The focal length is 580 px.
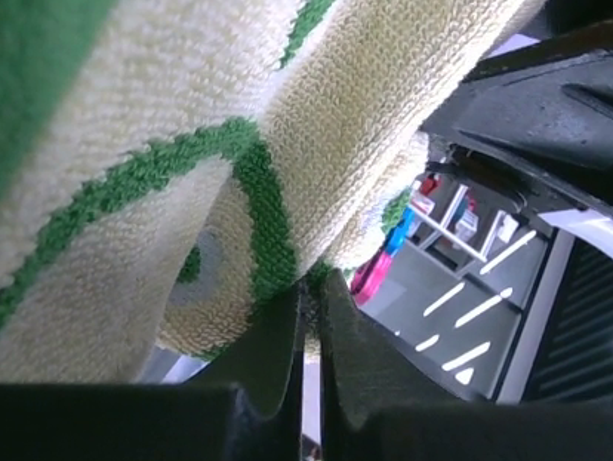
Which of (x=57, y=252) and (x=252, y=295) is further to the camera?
(x=252, y=295)

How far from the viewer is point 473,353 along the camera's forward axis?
4383mm

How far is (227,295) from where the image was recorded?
0.440 feet

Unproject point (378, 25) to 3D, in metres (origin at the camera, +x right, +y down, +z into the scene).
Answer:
(0.014, -0.039, 0.108)

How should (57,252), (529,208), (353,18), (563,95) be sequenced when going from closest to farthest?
1. (57,252)
2. (353,18)
3. (563,95)
4. (529,208)

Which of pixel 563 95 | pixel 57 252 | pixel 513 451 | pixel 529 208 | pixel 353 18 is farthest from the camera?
pixel 529 208

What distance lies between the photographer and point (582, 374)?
368.1 centimetres

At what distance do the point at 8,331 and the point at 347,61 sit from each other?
75mm

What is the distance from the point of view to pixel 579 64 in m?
0.121

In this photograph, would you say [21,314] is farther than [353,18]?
No

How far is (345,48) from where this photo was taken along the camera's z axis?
109 millimetres

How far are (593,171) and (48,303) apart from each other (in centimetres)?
13.5

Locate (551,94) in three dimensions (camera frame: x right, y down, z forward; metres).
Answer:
(0.055, -0.031, 0.128)

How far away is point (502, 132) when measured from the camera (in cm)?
13.7

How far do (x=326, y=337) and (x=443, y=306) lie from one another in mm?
4453

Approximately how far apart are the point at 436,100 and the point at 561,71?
0.031 meters

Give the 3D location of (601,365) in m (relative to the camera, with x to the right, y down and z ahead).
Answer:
(1.835, 0.837, 3.571)

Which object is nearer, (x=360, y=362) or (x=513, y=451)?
(x=513, y=451)

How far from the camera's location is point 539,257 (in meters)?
4.555

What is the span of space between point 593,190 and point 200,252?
0.101m

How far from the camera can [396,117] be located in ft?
0.380

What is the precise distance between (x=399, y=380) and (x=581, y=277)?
178.25 inches

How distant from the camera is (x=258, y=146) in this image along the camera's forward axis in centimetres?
11.4
